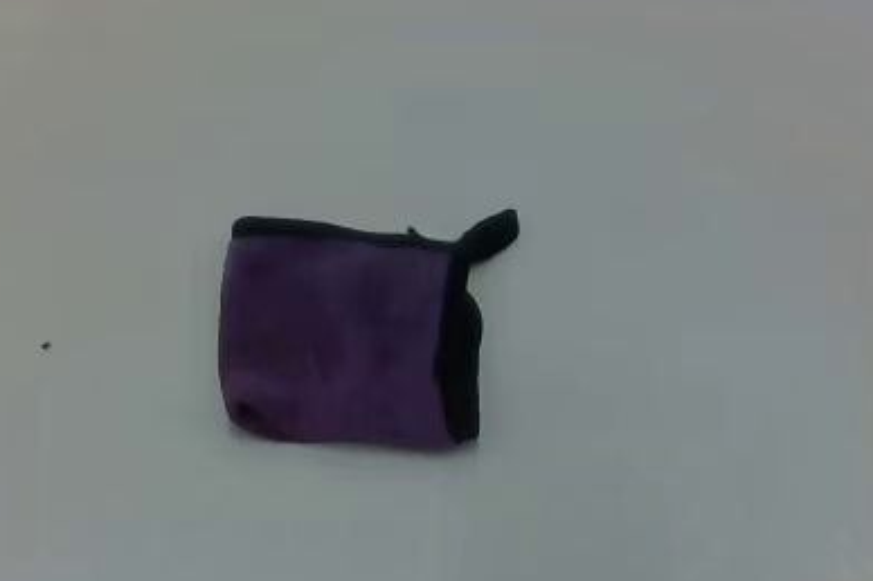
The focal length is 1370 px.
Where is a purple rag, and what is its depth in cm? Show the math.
Position in the image: (352, 332)
Edge pixels: (221, 313), (479, 330)
Span in pixels = √((479 − 221)² + (330 − 313)²) = 259 px
Real span ≈ 11.2 cm
Depth = focal length × real span ÷ span in pixels = 1370 × 11.2 ÷ 259 = 59.2 cm
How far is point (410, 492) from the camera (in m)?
0.567
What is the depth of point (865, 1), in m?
0.729
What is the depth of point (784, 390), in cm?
59.8
